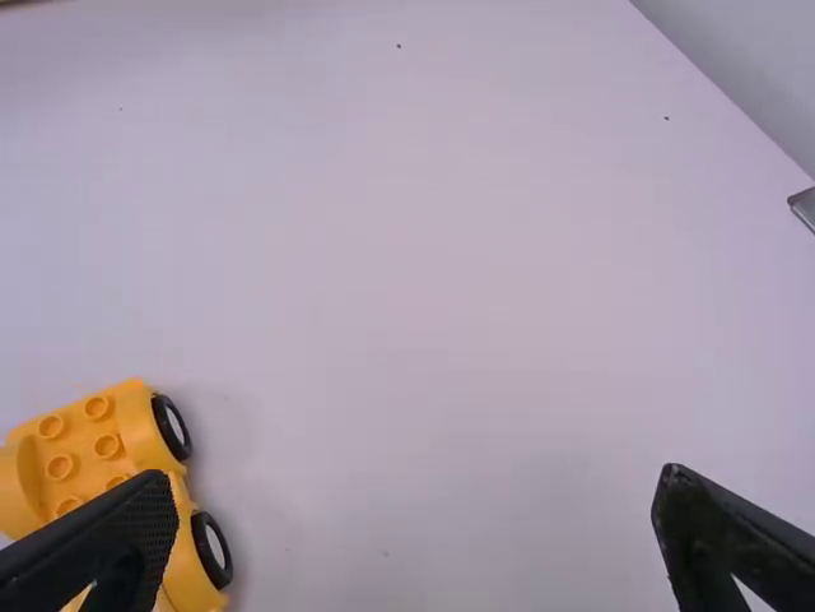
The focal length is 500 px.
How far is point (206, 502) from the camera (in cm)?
19.2
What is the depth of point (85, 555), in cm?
7.0
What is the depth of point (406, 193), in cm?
26.7
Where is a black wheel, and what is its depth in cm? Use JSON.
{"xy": [208, 536], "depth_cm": 17.4}
